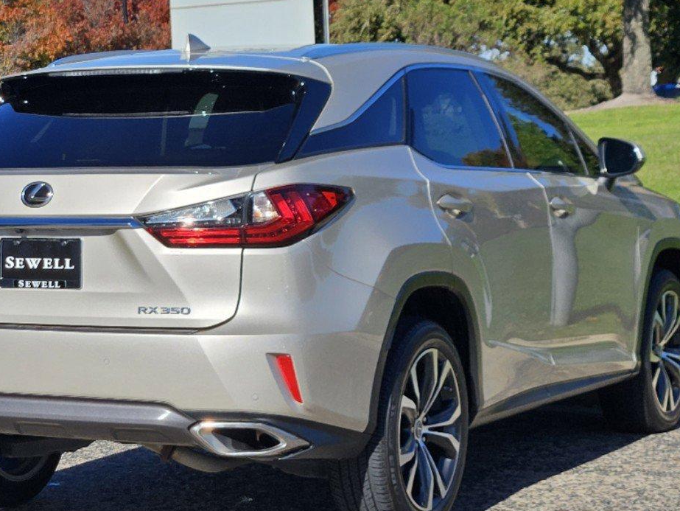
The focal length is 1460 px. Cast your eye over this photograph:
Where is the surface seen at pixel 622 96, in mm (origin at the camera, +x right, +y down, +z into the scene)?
(7015, -3939, 36870)

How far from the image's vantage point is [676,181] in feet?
68.2

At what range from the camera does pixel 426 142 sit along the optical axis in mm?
5781

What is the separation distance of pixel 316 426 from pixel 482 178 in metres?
1.60

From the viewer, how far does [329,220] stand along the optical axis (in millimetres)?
4913

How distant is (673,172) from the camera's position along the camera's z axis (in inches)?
858

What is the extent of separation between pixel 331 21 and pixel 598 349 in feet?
186

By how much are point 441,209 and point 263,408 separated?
1.25 m

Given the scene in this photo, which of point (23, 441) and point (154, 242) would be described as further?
point (23, 441)

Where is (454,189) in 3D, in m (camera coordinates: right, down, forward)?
(0.44, -0.26, 5.73)

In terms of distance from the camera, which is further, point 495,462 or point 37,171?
point 495,462

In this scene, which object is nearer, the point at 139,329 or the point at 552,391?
the point at 139,329

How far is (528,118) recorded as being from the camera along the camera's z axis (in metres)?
6.86

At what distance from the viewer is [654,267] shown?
7832 millimetres

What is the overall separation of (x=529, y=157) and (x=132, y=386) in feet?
8.32

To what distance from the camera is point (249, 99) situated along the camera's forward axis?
16.9 ft

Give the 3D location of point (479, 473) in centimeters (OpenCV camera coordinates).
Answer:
(65, 102, 685)

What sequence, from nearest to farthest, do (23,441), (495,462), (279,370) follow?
1. (279,370)
2. (23,441)
3. (495,462)

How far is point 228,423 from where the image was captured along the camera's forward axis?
4.79 m

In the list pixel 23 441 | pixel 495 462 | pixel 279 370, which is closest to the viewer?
pixel 279 370

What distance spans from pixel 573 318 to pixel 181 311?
2.45 metres

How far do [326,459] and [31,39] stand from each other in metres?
49.3

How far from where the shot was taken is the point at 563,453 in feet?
24.1
